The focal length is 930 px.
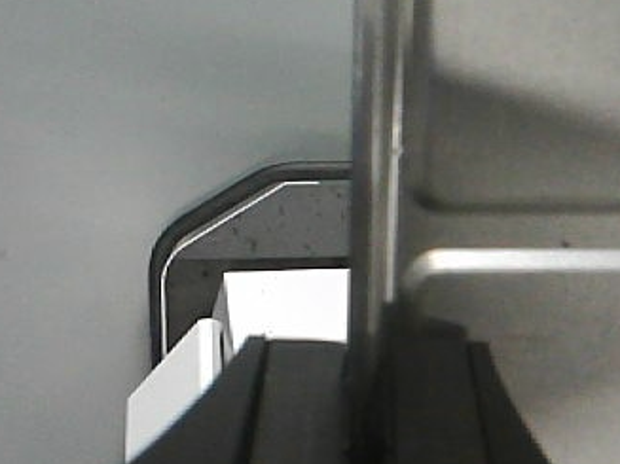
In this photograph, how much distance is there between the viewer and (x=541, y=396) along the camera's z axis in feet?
0.545

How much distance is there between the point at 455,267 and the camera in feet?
0.505

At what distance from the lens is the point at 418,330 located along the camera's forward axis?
0.429 feet

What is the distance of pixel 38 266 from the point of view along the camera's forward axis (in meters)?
0.989

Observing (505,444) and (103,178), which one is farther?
(103,178)

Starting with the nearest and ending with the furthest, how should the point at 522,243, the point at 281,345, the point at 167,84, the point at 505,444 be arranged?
the point at 505,444, the point at 281,345, the point at 522,243, the point at 167,84

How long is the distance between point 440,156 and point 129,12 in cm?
83.7

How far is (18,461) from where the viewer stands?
1153 millimetres

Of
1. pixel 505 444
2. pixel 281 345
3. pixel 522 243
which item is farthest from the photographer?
pixel 522 243

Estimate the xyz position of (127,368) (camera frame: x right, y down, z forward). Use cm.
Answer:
(-23.0, 17.3, 120.8)

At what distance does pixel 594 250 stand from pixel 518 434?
0.064 m

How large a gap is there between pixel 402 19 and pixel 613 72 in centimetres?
3.9

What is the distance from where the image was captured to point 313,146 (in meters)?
1.269

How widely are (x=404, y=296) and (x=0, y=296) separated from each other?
2.988 feet

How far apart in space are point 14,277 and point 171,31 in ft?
0.991

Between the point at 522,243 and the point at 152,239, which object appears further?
the point at 152,239

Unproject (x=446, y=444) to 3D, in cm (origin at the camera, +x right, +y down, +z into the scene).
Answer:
(1.4, 2.2, 10.0)

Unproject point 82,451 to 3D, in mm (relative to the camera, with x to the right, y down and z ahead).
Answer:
(-285, 276, 1204)

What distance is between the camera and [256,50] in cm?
97.6

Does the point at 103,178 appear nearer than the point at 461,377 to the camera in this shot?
No

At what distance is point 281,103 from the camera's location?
1.016 m

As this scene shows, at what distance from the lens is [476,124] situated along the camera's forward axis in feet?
0.481
